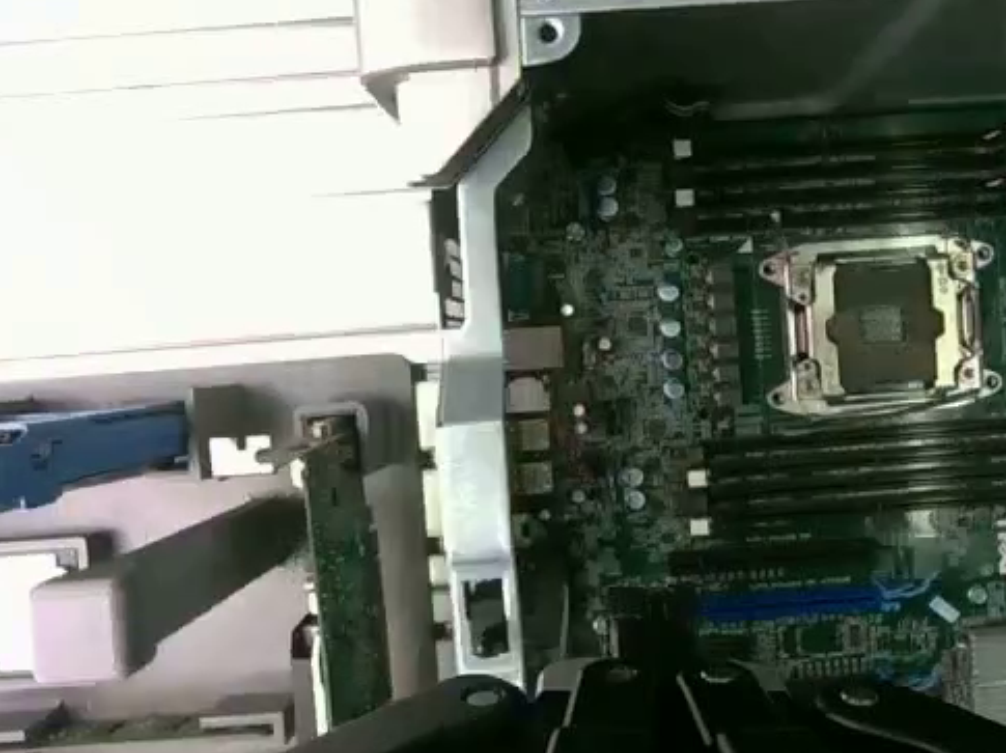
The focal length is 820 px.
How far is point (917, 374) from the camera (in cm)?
35.4
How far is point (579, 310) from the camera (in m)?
0.356
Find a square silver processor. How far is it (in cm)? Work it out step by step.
Position in the image: (884, 332)
Opposite edges: (786, 332), (979, 319)
Span in pixels = √((979 - 786)² + (332 - 319)²) = 193 px
Real span ≈ 8.4 cm
Depth = focal length × real span / span in pixels = 820 × 8.4 / 193 = 35.7 cm
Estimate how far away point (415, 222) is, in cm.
37.2
